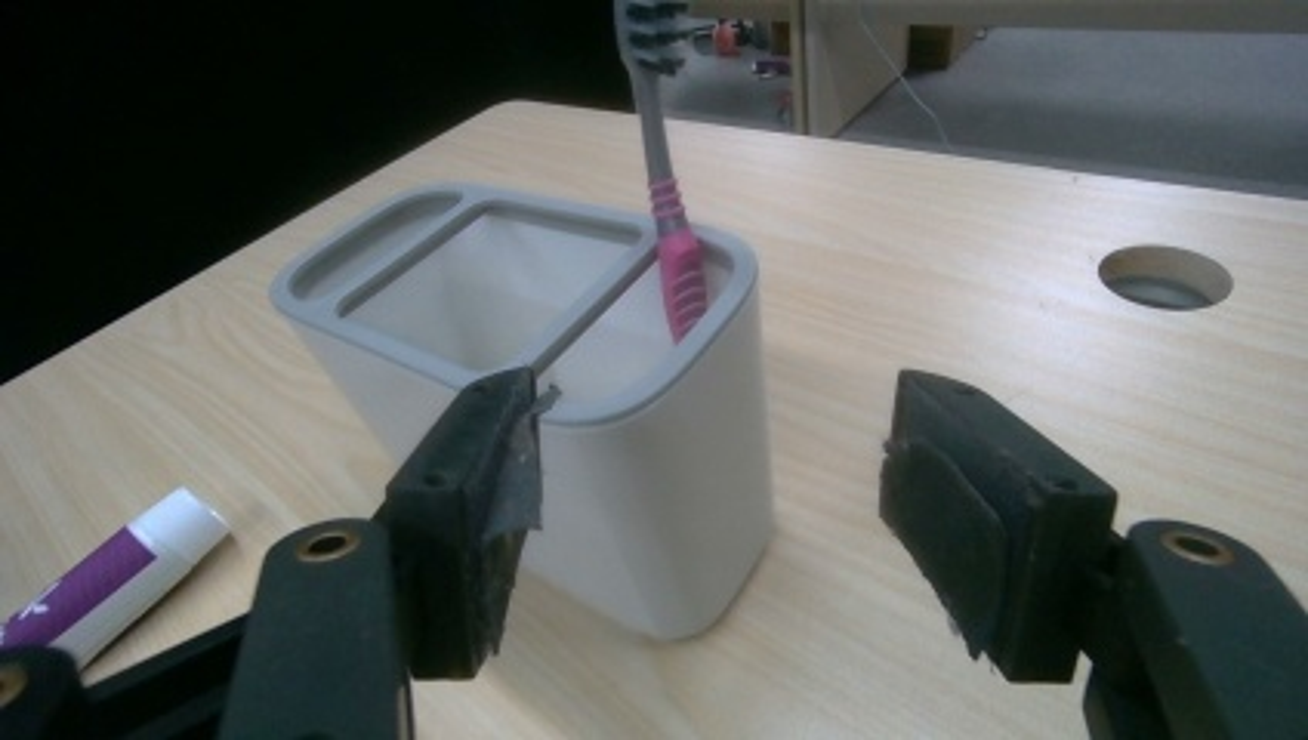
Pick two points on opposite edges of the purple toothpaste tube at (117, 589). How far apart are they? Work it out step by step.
Real size ~ 2.9 cm
Edges: (90, 556), (139, 616)
Size in the image = sqrt((139 - 90)**2 + (616 - 556)**2) = 77 px
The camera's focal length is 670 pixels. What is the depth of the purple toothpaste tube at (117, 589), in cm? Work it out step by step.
Depth = focal length * real size / size in the image = 670 * 2.9 / 77 = 25.2 cm
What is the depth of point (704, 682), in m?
0.21
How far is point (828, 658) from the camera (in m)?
0.21
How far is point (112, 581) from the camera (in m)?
0.25
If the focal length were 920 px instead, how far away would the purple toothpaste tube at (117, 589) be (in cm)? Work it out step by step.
Depth = focal length * real size / size in the image = 920 * 2.9 / 77 = 34.6 cm
